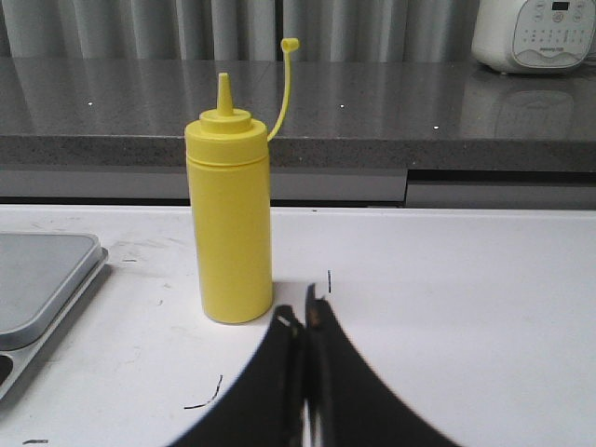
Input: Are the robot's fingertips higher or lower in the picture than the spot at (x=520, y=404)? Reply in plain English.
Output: In the picture, the robot's fingertips appear higher than the spot at (x=520, y=404).
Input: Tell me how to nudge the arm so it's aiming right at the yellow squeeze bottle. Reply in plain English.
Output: Depth aside, aligning with the yellow squeeze bottle needs a move of 5.3 centimeters left and 0.6 centimeters up.
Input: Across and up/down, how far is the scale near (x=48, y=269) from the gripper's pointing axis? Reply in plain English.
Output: The in-plane displacement from the gripper axis to the scale near (x=48, y=269) amounts to 21.8 centimeters left and 11.5 centimeters down.
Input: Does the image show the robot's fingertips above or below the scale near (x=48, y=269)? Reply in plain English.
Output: In the image, the robot's fingertips are below the scale near (x=48, y=269).
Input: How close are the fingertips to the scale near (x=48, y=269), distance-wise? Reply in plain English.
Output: The distance from the fingertips to the scale near (x=48, y=269) is 35.6 centimeters.
